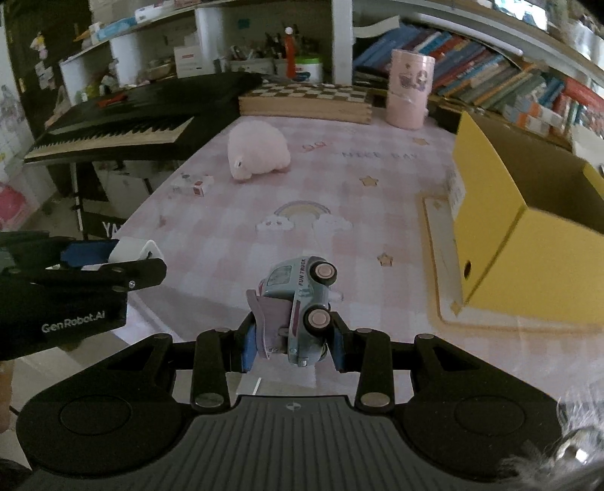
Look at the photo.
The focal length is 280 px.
distance from camera to pixel (148, 172)? Give it in cm. Number only. -> 104.6
Quick sanity check: the pale blue toy truck at (302, 302) more than 8 cm out from the camera? -> Yes
Need the closer of the flat board at (442, 264) and pixel (92, 229) to the camera. -> flat board at (442, 264)
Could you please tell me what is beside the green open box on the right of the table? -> The open box is yellow, not green; a pink cylindrical container is near it.
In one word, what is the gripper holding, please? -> Truck
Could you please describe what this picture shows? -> A gripper holds a small toy vehicle over a table with a pink checked cover, with a yellow box, a pink plush-like object, a keyboard and shelves of books around it.
